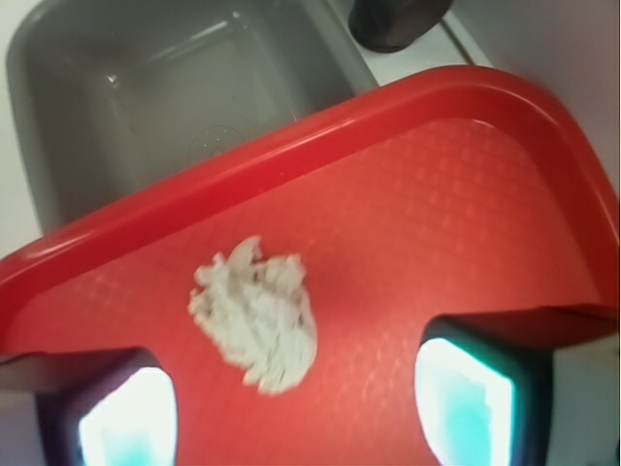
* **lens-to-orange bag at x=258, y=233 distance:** not found
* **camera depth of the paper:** 0.100 m
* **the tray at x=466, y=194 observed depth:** 0.125 m
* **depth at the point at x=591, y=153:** 0.112 m
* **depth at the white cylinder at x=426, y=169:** white cylinder not found
